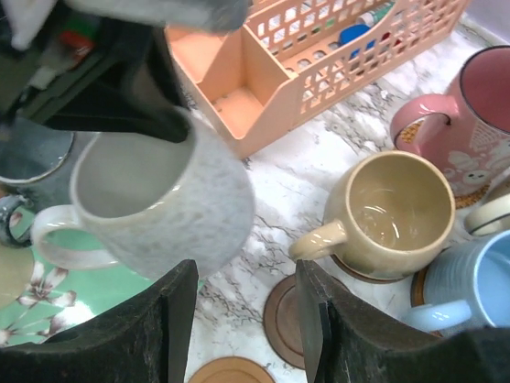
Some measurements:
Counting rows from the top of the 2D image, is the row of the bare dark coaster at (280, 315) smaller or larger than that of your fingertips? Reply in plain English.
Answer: The row number is larger for the bare dark coaster at (280, 315).
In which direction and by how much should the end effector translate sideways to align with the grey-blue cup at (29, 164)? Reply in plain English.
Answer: 21.4cm left to line up with the grey-blue cup at (29, 164).
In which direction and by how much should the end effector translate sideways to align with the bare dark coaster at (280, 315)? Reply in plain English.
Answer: 2.4cm right to line up with the bare dark coaster at (280, 315).
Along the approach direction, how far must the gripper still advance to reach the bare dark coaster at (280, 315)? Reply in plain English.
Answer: It's 6.4cm.
